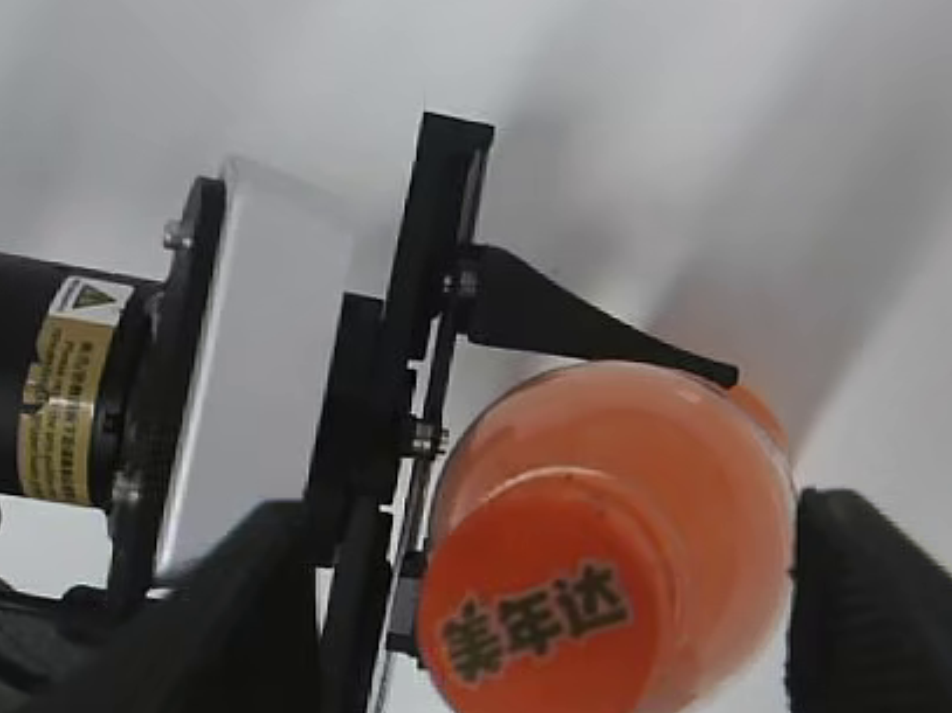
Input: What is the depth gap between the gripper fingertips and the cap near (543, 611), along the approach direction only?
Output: 6 millimeters
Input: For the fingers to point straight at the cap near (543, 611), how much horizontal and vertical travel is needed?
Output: left 2 millimeters, down 8 millimeters
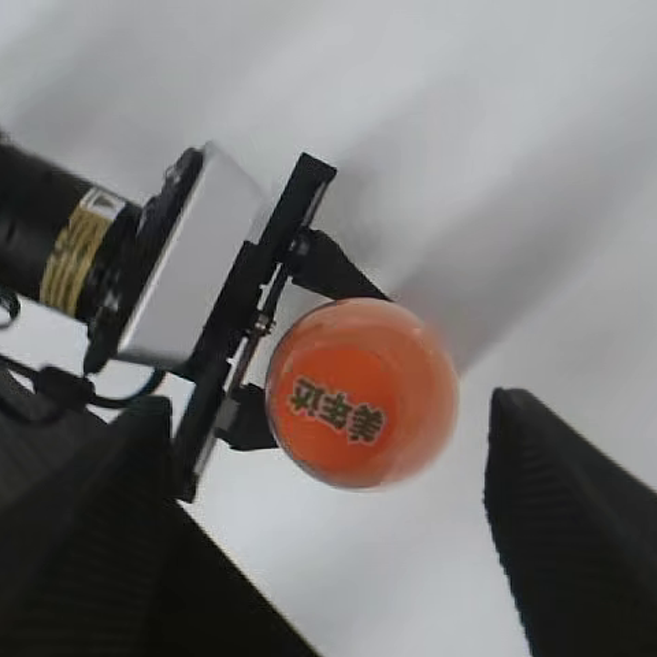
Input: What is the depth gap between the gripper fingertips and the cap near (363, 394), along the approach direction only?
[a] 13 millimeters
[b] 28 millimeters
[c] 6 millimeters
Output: [b] 28 millimeters
